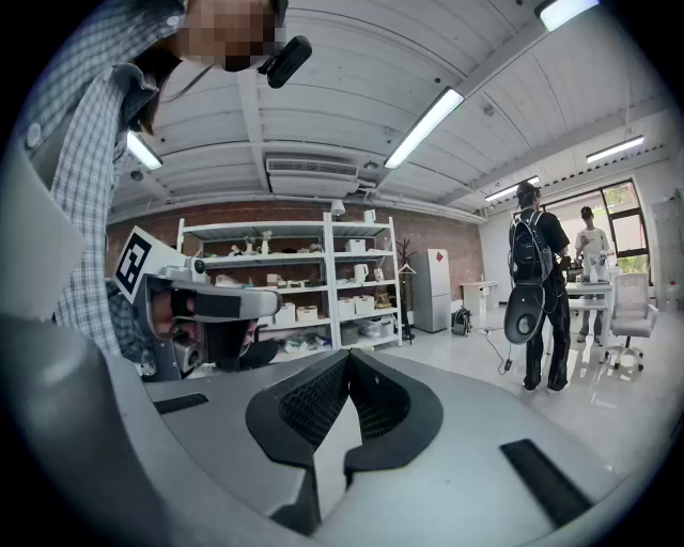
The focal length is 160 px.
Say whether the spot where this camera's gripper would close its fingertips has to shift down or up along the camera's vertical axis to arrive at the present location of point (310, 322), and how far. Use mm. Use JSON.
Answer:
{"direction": "down", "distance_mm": 545}

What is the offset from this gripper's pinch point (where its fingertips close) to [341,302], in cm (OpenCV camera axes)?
(-9.8, 32.8, 196.0)

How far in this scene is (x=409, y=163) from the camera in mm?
2264

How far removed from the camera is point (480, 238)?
425.6cm

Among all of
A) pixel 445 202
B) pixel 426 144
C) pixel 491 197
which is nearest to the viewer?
pixel 426 144

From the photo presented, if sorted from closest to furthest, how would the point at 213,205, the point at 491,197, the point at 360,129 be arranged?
the point at 360,129, the point at 213,205, the point at 491,197

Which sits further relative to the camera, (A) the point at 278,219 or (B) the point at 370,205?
(B) the point at 370,205

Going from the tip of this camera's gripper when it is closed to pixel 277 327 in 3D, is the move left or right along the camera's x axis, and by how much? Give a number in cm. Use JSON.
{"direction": "left", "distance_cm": 85.4}

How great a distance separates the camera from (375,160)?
221.0 centimetres

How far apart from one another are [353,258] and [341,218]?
0.82m

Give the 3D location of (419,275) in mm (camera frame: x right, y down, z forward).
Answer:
(1316, 32, 2920)

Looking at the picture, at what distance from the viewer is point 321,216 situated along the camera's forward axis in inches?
107.27

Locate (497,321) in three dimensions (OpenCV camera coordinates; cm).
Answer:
(301.2, 97.2, 255.6)

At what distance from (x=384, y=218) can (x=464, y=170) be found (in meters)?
1.82

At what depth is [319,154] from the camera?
6.626ft

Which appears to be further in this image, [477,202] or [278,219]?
[477,202]

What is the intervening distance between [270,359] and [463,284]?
14.456ft

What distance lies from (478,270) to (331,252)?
4.55 m

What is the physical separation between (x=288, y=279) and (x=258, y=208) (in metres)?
1.32

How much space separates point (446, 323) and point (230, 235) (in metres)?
3.94

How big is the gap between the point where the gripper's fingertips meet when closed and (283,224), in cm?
208.9

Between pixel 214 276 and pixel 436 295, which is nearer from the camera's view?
pixel 214 276

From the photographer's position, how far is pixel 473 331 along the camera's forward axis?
7.693 feet

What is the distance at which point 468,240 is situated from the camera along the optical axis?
4047 mm

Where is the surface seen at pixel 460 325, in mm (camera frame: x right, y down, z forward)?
(1836, 865, 2331)

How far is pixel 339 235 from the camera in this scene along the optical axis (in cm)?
273.3

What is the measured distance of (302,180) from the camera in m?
2.13
